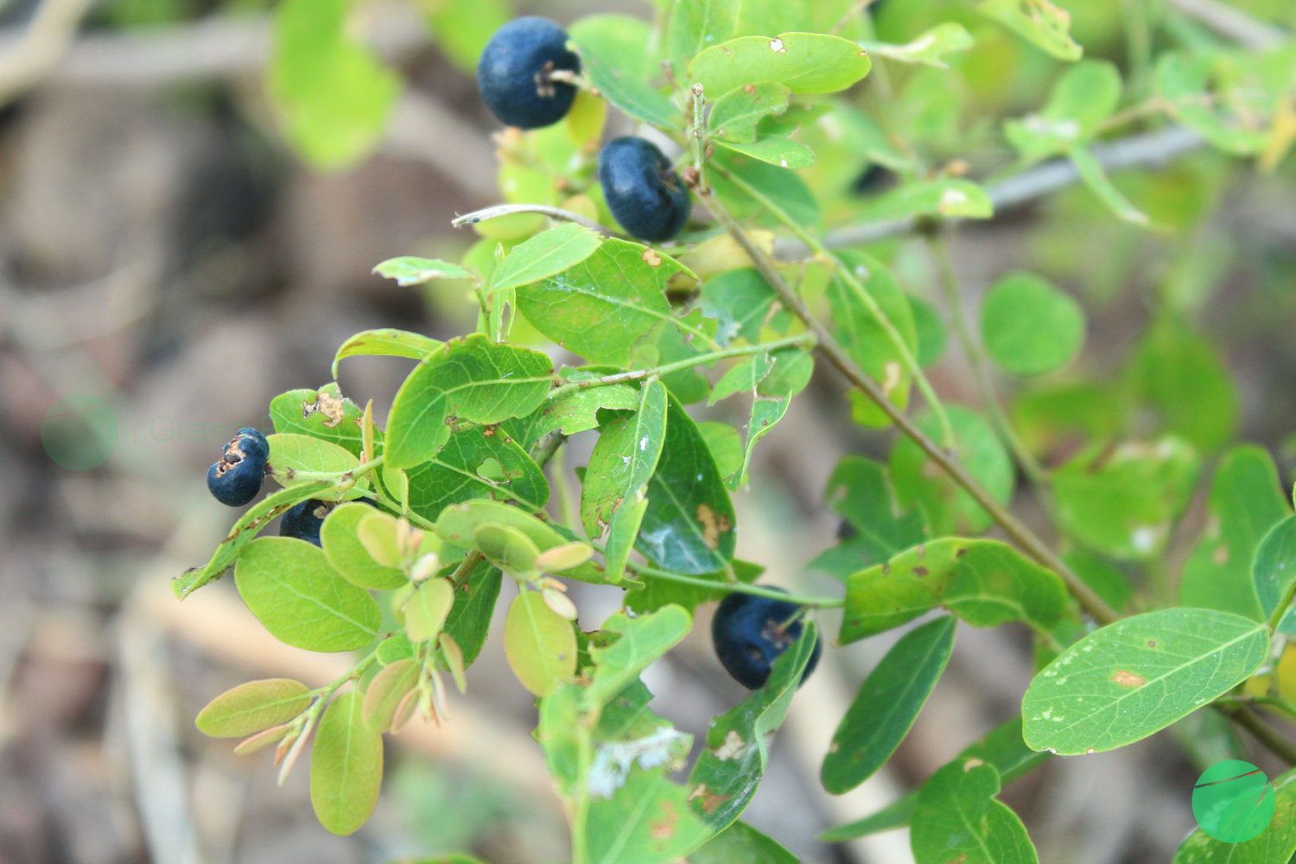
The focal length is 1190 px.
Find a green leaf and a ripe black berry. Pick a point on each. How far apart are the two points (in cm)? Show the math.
Green leaf: pixel (1138, 679), depth ≈ 7.9 cm
Ripe black berry: pixel (528, 73), depth ≈ 9.7 cm
Offset in the image plane ≈ 6.2 cm
Depth offset = 9.7 - 7.9 = 1.8 cm
Total distance = √(offset in the image plane² + depth offset²) = √(6.2² + 1.8²) = 6.5 cm
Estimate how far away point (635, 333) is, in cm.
8.7
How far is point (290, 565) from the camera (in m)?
0.081
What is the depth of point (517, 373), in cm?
7.9
